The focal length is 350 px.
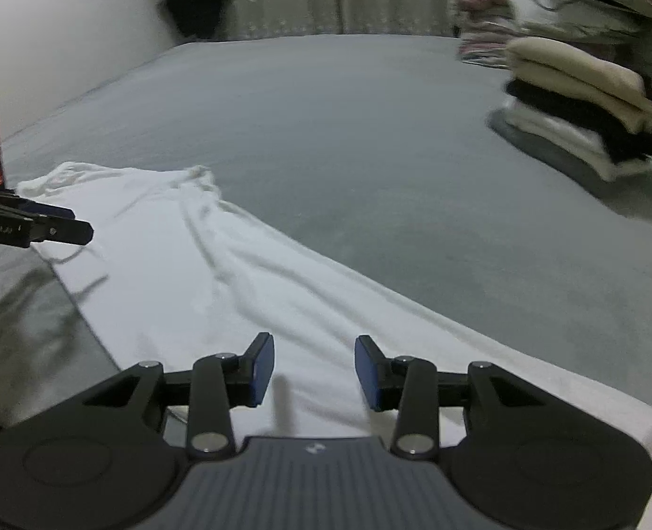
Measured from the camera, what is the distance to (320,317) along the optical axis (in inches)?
8.18

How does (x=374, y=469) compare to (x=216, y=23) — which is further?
(x=216, y=23)

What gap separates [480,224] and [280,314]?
178 millimetres

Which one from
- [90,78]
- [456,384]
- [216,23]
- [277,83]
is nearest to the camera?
[456,384]

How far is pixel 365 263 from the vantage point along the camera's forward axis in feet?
0.804

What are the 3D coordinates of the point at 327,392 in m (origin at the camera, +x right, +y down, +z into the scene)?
(0.001, 0.065, 0.172)

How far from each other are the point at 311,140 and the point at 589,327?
359mm

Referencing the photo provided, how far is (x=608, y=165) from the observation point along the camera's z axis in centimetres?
26.8

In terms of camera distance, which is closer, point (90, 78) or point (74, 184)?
point (74, 184)

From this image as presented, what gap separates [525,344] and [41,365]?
32.7cm

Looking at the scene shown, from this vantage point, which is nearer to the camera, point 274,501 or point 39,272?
point 274,501

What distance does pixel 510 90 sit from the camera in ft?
1.173

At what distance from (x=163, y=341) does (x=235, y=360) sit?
5.05 inches

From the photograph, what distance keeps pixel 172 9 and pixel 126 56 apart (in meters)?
0.534

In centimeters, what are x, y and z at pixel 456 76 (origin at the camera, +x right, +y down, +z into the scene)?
(29.0, -41.1, 65.5)

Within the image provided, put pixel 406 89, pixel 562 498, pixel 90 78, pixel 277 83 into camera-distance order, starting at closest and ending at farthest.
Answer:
pixel 562 498, pixel 406 89, pixel 277 83, pixel 90 78

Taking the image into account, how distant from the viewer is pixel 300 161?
1.221 feet

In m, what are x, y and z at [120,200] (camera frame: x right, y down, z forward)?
(-0.229, -0.070, 0.340)

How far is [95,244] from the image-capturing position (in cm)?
28.6

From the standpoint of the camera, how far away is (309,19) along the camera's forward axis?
2.073 m

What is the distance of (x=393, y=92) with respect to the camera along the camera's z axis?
55.7 cm

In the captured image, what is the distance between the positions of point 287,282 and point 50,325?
199 mm

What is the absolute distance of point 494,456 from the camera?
0.051 meters
